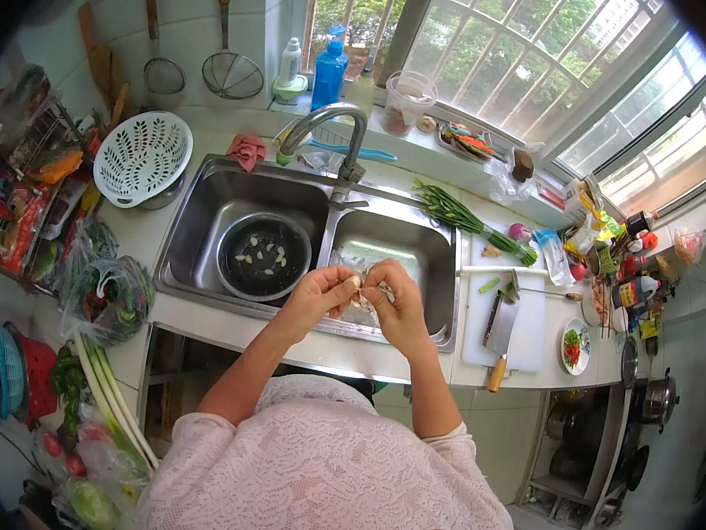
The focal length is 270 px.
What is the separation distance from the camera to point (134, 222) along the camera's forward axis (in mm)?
566

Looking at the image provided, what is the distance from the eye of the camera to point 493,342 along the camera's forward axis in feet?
2.061

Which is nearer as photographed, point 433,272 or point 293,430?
point 293,430

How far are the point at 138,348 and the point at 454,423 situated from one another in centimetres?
68.5

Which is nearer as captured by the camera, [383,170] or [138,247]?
[138,247]

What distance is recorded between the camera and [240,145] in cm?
67.0

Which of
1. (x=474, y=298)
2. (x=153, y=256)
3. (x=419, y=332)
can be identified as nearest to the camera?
(x=419, y=332)

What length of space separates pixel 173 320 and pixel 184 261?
215mm

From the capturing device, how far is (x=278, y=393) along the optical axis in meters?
0.428

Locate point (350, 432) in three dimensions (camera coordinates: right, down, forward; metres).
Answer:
(-0.003, 0.200, 0.281)

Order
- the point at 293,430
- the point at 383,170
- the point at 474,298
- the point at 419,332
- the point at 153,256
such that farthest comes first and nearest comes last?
the point at 383,170 > the point at 474,298 > the point at 153,256 > the point at 419,332 > the point at 293,430

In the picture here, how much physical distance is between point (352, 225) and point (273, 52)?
547mm

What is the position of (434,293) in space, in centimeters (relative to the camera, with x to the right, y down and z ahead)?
(23.9, 8.3, 77.2)

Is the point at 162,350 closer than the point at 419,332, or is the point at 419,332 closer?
the point at 419,332

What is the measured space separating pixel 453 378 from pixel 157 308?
757 mm

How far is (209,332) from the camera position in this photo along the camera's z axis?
52.8 centimetres

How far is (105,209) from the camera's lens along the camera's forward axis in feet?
1.796

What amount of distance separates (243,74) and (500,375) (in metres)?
0.970

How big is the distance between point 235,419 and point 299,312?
7.67 inches

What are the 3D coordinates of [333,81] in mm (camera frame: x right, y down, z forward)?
(-47, -447, 552)

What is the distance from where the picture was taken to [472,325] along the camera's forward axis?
650 mm

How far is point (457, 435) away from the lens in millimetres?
329

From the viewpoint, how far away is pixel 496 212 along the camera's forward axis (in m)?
0.805
